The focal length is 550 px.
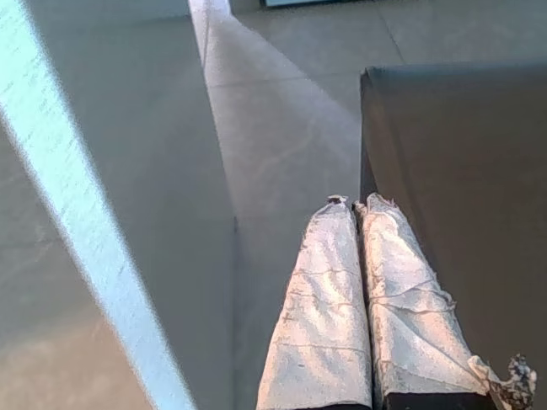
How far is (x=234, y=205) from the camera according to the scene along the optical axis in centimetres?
127.1

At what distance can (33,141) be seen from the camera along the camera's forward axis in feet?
1.20

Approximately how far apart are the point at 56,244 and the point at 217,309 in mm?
554

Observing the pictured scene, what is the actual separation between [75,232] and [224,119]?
117.1cm

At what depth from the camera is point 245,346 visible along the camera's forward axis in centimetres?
96.3

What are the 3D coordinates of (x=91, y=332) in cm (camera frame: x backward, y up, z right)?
(-102.7, -24.0, -33.7)

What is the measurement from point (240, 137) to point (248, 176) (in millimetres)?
176

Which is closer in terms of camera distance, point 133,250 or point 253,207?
point 133,250

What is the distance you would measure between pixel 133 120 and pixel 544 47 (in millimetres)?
1535

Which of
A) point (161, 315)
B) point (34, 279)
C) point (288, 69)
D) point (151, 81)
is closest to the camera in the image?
point (161, 315)

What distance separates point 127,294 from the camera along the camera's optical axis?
467 millimetres

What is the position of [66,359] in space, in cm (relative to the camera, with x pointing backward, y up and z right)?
(-98.6, -28.0, -37.1)

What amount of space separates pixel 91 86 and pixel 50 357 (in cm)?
73.5

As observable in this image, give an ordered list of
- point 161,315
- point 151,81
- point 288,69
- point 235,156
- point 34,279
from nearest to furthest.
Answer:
point 161,315, point 151,81, point 34,279, point 235,156, point 288,69

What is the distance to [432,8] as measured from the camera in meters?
1.96

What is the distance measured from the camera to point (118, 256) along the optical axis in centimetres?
43.8

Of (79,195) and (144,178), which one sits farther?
(144,178)

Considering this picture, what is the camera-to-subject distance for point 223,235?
41.08 inches

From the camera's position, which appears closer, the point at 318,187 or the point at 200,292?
the point at 200,292

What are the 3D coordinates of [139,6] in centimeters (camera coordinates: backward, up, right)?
(-61.1, 21.1, -14.1)

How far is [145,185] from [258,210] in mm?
723

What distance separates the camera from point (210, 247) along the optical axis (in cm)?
86.7

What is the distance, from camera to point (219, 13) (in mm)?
2136
